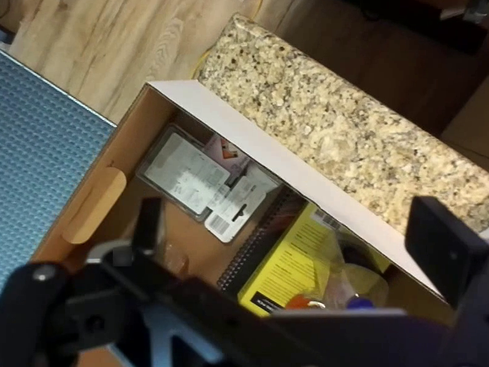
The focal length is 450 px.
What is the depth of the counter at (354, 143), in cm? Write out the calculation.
Physical size ≈ 46.3 cm
Edge pixels: (210, 50), (484, 228)
Size in the image = √((484 - 210)² + (228 - 50)²) = 327 px
Depth = focal length · physical size / size in the image = 450 · 46.3 / 327 = 63.7 cm
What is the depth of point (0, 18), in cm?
157.7
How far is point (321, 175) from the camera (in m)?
0.63
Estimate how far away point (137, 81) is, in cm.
154.9
